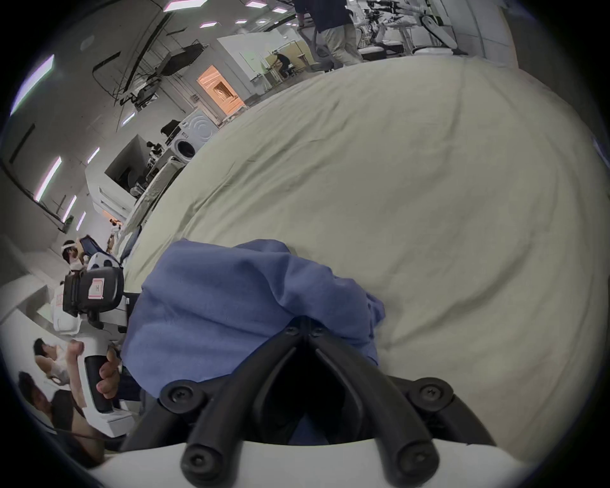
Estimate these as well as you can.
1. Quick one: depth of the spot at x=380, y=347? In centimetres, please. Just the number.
8.4
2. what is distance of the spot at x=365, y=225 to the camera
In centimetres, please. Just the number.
12.5
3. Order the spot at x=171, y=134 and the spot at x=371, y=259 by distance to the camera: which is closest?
spot at x=371, y=259
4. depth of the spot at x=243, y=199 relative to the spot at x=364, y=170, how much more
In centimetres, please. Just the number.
7.8
